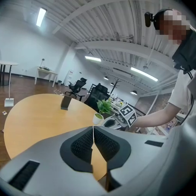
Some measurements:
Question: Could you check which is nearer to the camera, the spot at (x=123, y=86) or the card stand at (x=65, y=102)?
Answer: card stand at (x=65, y=102)

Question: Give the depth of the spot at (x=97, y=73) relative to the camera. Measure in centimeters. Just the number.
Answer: 516.2

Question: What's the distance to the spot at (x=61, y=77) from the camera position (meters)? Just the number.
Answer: 3.302

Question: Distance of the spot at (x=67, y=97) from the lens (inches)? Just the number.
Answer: 21.3

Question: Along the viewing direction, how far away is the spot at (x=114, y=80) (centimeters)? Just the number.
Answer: 479.8

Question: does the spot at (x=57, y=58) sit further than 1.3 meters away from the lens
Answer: Yes

